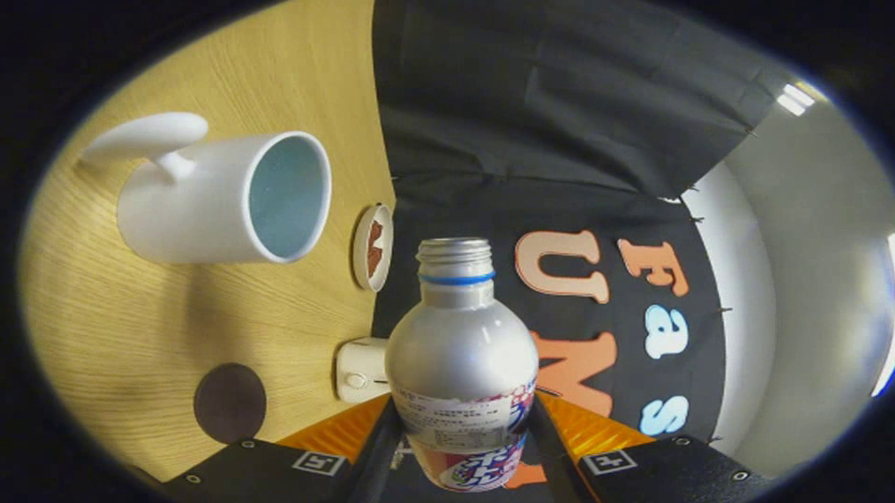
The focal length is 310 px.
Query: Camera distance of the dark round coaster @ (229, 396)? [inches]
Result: About 7.0in.
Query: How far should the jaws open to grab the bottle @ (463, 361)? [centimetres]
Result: About 5.9cm.
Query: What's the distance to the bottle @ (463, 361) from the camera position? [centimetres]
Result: About 10.2cm.
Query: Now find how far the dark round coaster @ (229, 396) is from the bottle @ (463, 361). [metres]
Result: About 0.208m.
